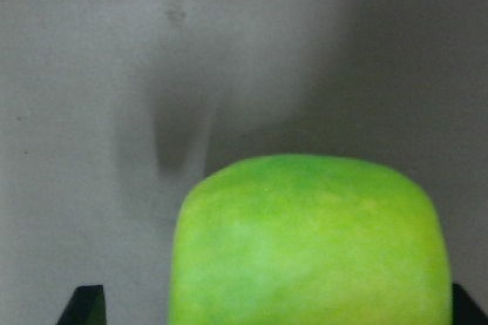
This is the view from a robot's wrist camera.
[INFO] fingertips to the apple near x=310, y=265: 4.4 cm
